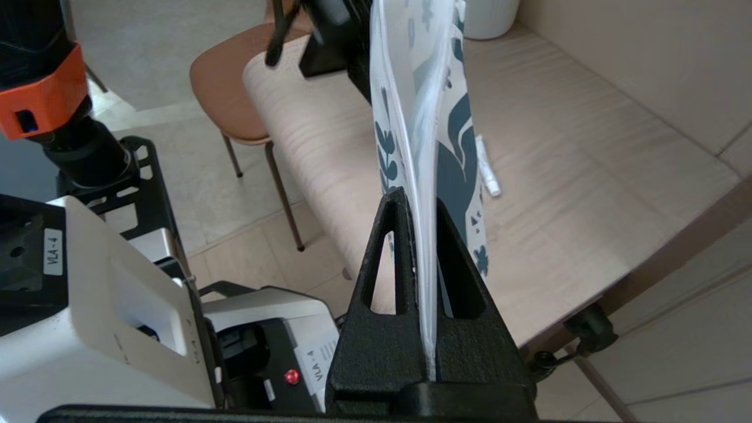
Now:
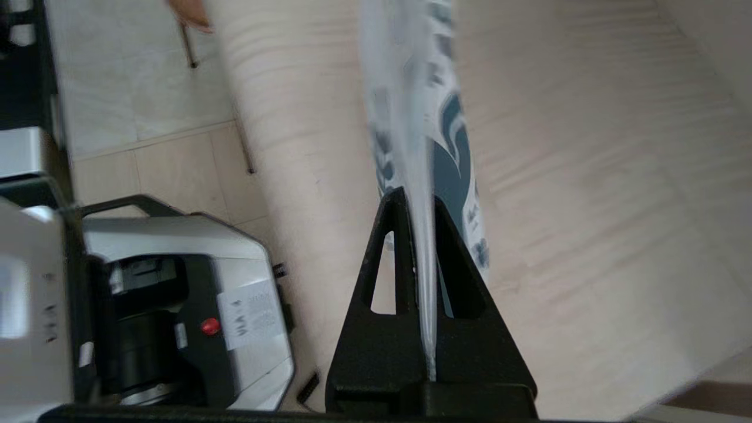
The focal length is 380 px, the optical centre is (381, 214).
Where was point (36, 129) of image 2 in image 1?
[164, 229]
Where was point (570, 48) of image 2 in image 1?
[502, 90]
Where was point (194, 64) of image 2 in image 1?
[240, 174]
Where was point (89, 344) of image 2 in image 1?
[218, 368]
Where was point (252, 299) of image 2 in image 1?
[323, 347]
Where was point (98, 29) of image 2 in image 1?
[165, 165]
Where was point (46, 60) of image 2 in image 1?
[161, 185]
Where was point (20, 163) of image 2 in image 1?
[161, 251]
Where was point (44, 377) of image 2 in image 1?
[199, 385]
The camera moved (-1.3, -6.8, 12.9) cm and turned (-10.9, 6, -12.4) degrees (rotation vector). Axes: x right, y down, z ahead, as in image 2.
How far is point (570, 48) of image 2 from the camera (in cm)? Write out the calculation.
In image 1: (502, 90)
Lens distortion: small
With the camera's turn undone = (502, 90) rotated by (10.9, -6, 12.4) degrees = (500, 37)
Parallax in x = 500 − 570 = -70 px
Pixels from centre = 500 − 381 = 119 px
Depth = (focal length × move right − pixels from centre × move ahead) ÷ parallax = (380 × (-1.3) − 119 × 12.9) ÷ (-70) = (-494 − 1535.1) ÷ (-70) = -2029.1 ÷ (-70) = 29.0 cm
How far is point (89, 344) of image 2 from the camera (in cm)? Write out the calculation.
In image 1: (218, 368)
Lens distortion: small
With the camera's turn undone = (218, 368) rotated by (10.9, -6, 12.4) degrees = (156, 253)
Parallax in y = 253 − 344 = -91 px
Pixels from centre = 253 − 214 = 39 px
Depth = (focal length × move down − pixels from centre × move ahead) ÷ parallax = (380 × (-6.8) − 39 × 12.9) ÷ (-91) = (-2584 − 503.1) ÷ (-91) = -3087.1 ÷ (-91) = 33.9 cm
